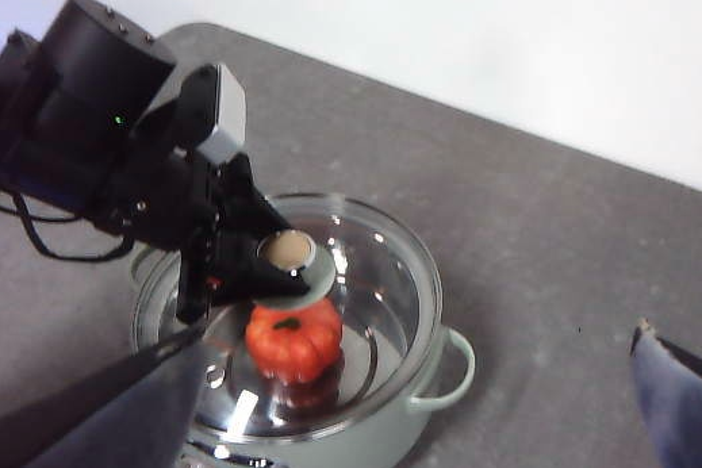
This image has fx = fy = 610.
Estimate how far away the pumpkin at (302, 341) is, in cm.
49.3
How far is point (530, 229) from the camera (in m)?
0.737
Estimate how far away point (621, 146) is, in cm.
82.1
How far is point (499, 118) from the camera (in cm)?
88.6
